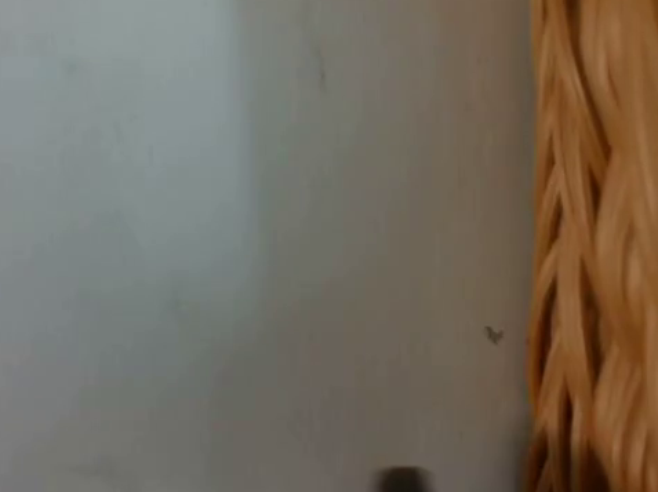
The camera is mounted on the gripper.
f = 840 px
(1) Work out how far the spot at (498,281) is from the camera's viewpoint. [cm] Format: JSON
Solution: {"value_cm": 14.2}
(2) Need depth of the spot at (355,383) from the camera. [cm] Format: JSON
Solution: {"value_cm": 13.1}
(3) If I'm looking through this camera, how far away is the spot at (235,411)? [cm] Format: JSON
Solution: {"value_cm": 12.2}
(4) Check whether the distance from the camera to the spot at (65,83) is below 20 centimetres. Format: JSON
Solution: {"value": true}
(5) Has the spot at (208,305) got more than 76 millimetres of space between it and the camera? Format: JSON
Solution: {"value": true}
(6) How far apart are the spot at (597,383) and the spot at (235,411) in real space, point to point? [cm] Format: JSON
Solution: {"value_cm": 5.1}
